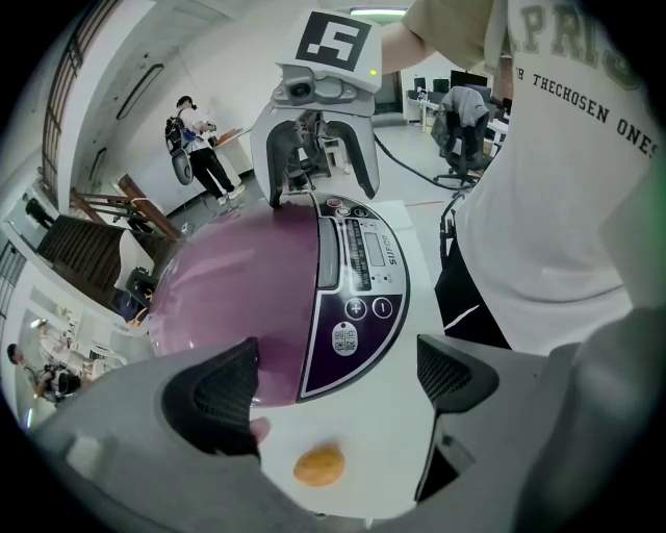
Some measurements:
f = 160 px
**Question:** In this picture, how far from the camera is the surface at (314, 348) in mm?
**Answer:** 93 mm, roughly.

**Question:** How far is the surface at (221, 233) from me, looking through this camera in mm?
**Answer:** The depth is 124 mm.

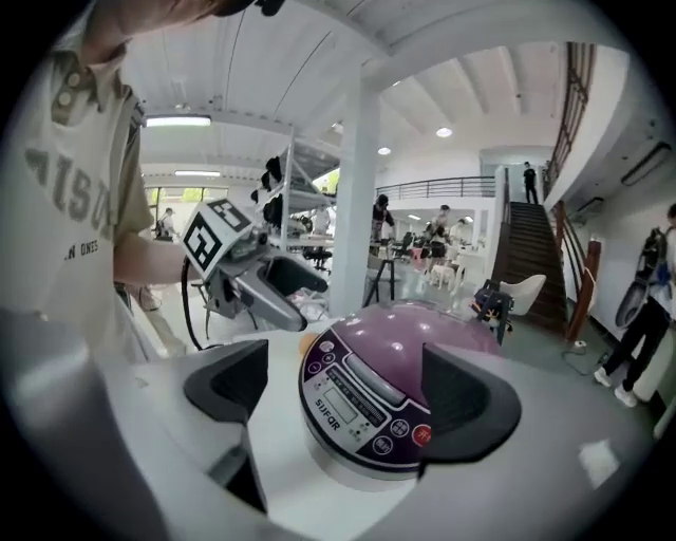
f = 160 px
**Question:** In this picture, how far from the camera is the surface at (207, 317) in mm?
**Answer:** 1271 mm, roughly.

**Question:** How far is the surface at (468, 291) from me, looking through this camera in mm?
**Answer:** The depth is 2730 mm.

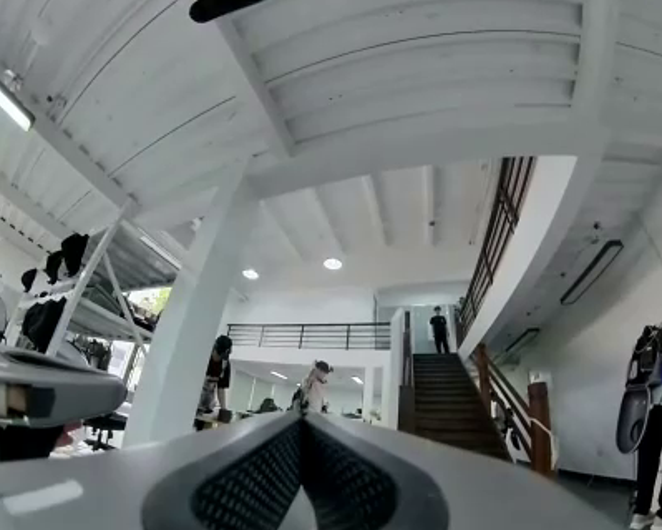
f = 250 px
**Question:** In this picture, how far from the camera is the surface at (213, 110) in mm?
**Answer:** 1531 mm, roughly.

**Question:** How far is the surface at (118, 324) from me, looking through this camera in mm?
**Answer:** The depth is 991 mm.

